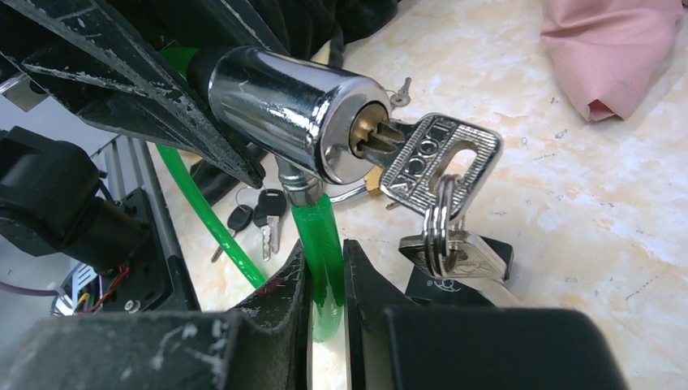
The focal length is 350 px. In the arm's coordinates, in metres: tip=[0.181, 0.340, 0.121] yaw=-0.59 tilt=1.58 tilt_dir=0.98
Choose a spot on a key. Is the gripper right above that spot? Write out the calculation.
Key: pixel (239, 217)
Spot straight below the gripper: (334, 245)
Error right in the picture: about -0.151 m
Error up in the picture: about 0.131 m
Picture right, in the arm's axes = (cos(yaw), sin(yaw)) = (cos(-0.59), sin(-0.59)) = (0.831, -0.556)
Picture up, in the arm's axes = (-sin(yaw), cos(yaw)) = (0.556, 0.831)
Move = error right * picture right + error up * picture up = -0.151 * (0.831, -0.556) + 0.131 * (0.556, 0.831) = (-0.053, 0.193) m
Goal = tip + move = (0.181, 0.340) + (-0.053, 0.193) = (0.128, 0.533) m
Distance to move = sqrt((-0.053)^2 + 0.193^2) = 0.200 m
Lined up (within 0.02 m)? 0.200 >= 0.02, so no
